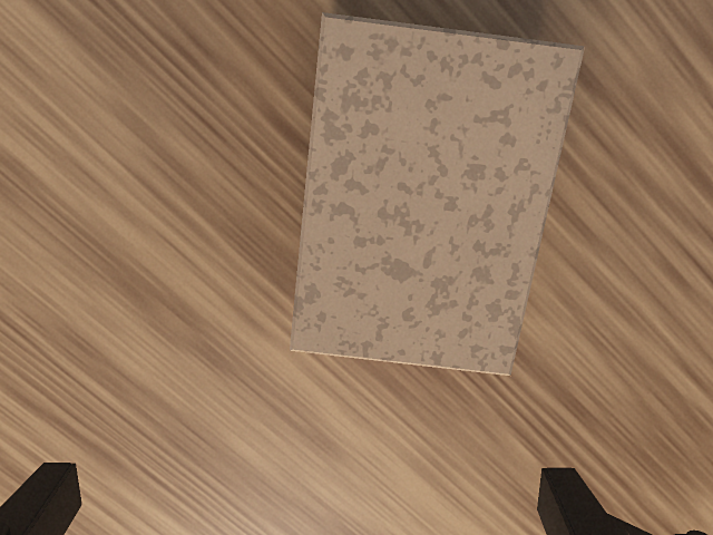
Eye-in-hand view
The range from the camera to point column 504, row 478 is 207 mm.
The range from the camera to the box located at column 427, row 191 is 138 mm.
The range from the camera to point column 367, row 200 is 139 mm.
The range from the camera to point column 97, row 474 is 208 mm.
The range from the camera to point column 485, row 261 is 143 mm.
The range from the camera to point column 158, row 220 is 180 mm.
